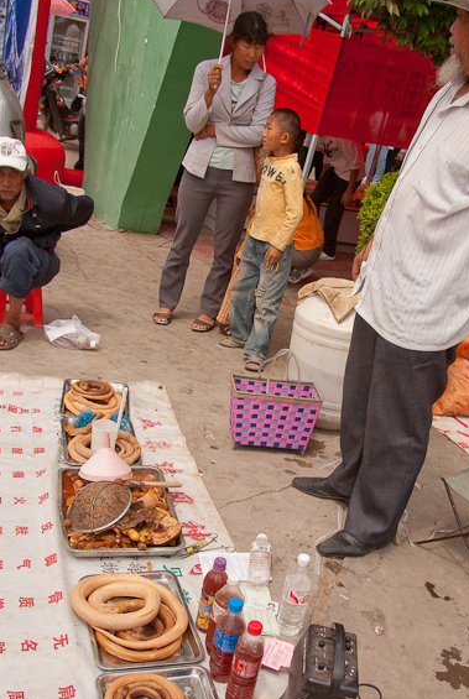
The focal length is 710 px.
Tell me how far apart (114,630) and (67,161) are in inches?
385

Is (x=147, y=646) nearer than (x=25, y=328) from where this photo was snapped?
Yes

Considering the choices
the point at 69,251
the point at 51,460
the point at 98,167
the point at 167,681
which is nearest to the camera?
the point at 167,681

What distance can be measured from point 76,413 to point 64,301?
73.9 inches

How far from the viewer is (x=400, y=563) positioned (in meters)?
3.22

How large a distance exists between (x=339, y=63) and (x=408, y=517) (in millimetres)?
4129

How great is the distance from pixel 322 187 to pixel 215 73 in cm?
405

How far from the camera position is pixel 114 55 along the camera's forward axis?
25.1ft

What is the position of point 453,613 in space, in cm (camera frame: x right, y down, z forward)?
(92, 111, 298)

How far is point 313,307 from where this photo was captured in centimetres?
426

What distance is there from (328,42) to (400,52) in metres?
0.69

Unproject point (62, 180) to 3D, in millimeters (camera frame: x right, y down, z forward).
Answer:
(-1895, -1867, 7756)

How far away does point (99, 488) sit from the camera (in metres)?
2.87

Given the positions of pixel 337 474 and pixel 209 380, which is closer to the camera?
pixel 337 474

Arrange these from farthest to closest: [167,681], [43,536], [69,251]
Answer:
1. [69,251]
2. [43,536]
3. [167,681]

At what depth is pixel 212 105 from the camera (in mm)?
4822

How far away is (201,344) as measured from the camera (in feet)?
16.7

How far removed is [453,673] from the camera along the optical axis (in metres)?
2.65

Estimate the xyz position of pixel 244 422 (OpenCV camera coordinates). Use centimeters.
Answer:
(5, 39, 378)

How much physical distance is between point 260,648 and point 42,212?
3.13 meters

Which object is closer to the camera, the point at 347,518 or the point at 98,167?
the point at 347,518

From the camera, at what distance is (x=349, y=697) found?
1.98 metres

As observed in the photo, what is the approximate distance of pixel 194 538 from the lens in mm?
3023
